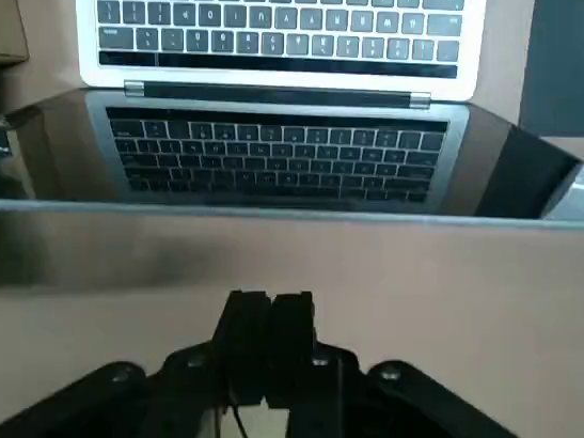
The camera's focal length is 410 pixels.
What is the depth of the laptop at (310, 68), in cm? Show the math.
Real size ≈ 30.6 cm
Edges: (80, 68), (477, 68)
Apparent size = 477 - 80 = 397 px
Distance = focal length * real size / apparent size = 410 * 30.6 / 397 = 31.6 cm
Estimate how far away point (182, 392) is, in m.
0.088
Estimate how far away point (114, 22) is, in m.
0.309
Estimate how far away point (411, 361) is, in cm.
37.8
